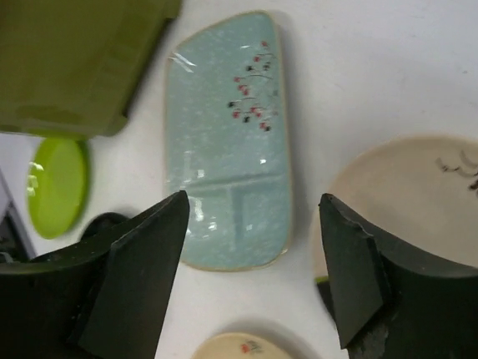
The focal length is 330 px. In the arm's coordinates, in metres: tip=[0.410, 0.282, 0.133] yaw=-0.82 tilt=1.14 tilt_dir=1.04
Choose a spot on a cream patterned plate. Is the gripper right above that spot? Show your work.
Cream patterned plate: pixel (425, 200)
Spot straight below the gripper: (338, 207)
Gap right in the picture ≈ 0.059 m
Gap up in the picture ≈ 0.003 m
Picture right, in the arm's axes = (cos(yaw), sin(yaw)) = (cos(-0.82), sin(-0.82)) = (0.682, -0.731)
Picture up, in the arm's axes = (-sin(yaw), cos(yaw)) = (0.731, 0.682)
Move = gap right × picture right + gap up × picture up = 0.059 × (0.682, -0.731) + 0.003 × (0.731, 0.682) = (0.042, -0.041) m
Goal = tip + move = (0.410, 0.282) + (0.042, -0.041) = (0.452, 0.241) m
Length of the move = √(0.042² + (-0.041)²) = 0.059 m
Lined up (within 0.02 m)? 0.059 ≥ 0.02, so no
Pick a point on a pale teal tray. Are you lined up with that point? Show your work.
Pale teal tray: pixel (224, 126)
Spot straight below the gripper: (338, 207)
Gap right in the picture ≈ -0.105 m
Gap up in the picture ≈ 0.076 m
Picture right, in the arm's axes = (cos(yaw), sin(yaw)) = (cos(-0.82), sin(-0.82)) = (0.682, -0.731)
Picture up, in the arm's axes = (-sin(yaw), cos(yaw)) = (0.731, 0.682)
Move = gap right × picture right + gap up × picture up = -0.105 × (0.682, -0.731) + 0.076 × (0.731, 0.682) = (-0.016, 0.129) m
Goal = tip + move = (0.410, 0.282) + (-0.016, 0.129) = (0.394, 0.411) m
Length of the move = √((-0.016)² + 0.129²) = 0.130 m
Lined up (within 0.02 m)? 0.130 ≥ 0.02, so no
